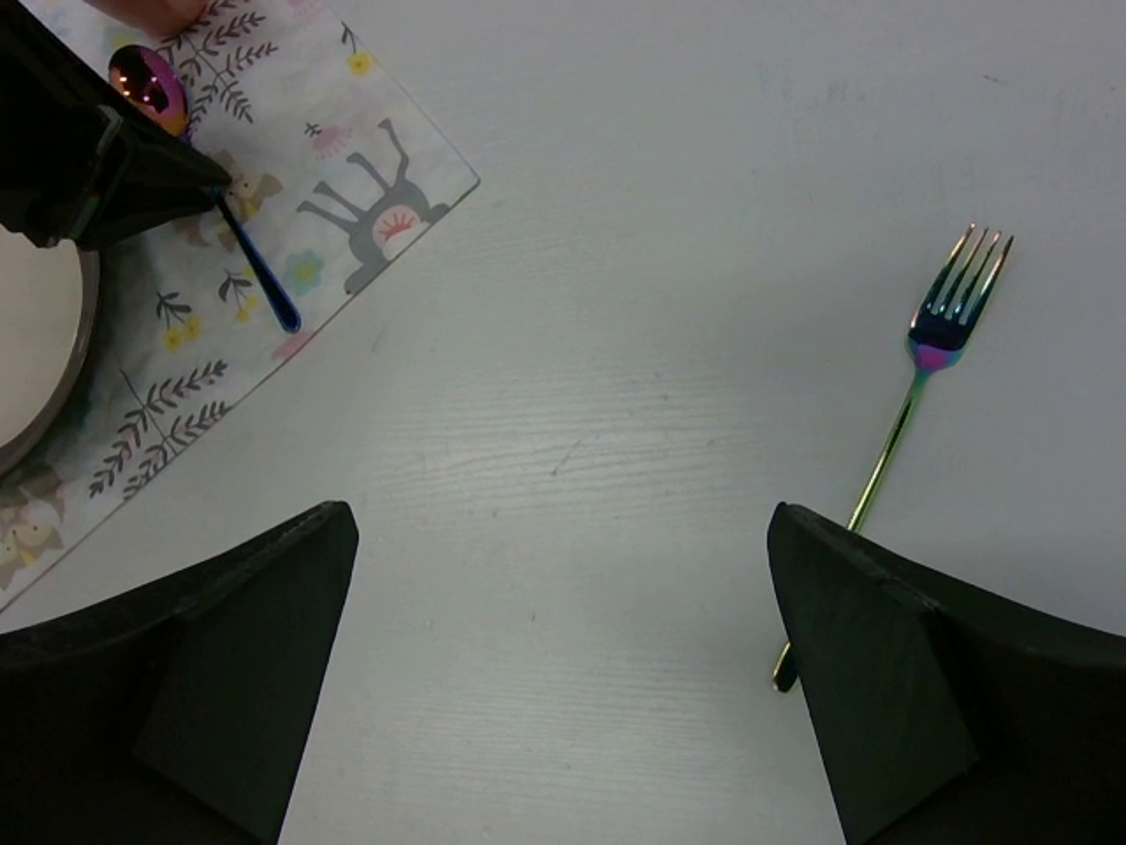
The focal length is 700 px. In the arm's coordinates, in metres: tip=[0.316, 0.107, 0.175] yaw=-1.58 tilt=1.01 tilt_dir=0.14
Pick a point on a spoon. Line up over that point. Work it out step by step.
Spoon: at (143, 78)
Where the gripper would land: (656, 517)
Error right in the image ≈ -0.285 m
Error up in the image ≈ 0.253 m
Image right, in the arm's axes = (cos(yaw), sin(yaw)) = (cos(-1.58), sin(-1.58)) = (-0.009, -1.000)
Image up, in the arm's axes = (-sin(yaw), cos(yaw)) = (1.000, -0.009)
Move = error right × image right + error up × image up = -0.285 × (-0.009, -1.000) + 0.253 × (1.000, -0.009) = (0.256, 0.283) m
Goal = tip + move = (0.316, 0.107) + (0.256, 0.283) = (0.572, 0.390) m
Distance to move = √(0.256² + 0.283²) = 0.382 m
Lined up to begin with (within 0.02 m)? 0.382 ≥ 0.02, so no
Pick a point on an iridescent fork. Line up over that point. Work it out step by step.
Iridescent fork: at (947, 315)
Where the gripper would land: (656, 517)
Error right in the image ≈ 0.127 m
Error up in the image ≈ 0.083 m
Image right, in the arm's axes = (cos(yaw), sin(yaw)) = (cos(-1.58), sin(-1.58)) = (-0.009, -1.000)
Image up, in the arm's axes = (-sin(yaw), cos(yaw)) = (1.000, -0.009)
Move = error right × image right + error up × image up = 0.127 × (-0.009, -1.000) + 0.083 × (1.000, -0.009) = (0.082, -0.128) m
Goal = tip + move = (0.316, 0.107) + (0.082, -0.128) = (0.398, -0.021) m
Distance to move = √(0.082² + (-0.128)²) = 0.152 m
Lined up to begin with (within 0.02 m)? 0.152 ≥ 0.02, so no
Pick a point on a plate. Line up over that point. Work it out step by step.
Plate: at (48, 286)
Where the gripper would land: (656, 517)
Error right in the image ≈ -0.363 m
Error up in the image ≈ 0.142 m
Image right, in the arm's axes = (cos(yaw), sin(yaw)) = (cos(-1.58), sin(-1.58)) = (-0.009, -1.000)
Image up, in the arm's axes = (-sin(yaw), cos(yaw)) = (1.000, -0.009)
Move = error right × image right + error up × image up = -0.363 × (-0.009, -1.000) + 0.142 × (1.000, -0.009) = (0.145, 0.362) m
Goal = tip + move = (0.316, 0.107) + (0.145, 0.362) = (0.461, 0.469) m
Distance to move = √(0.145² + 0.362²) = 0.390 m
Lined up to begin with (within 0.02 m)? 0.390 ≥ 0.02, so no
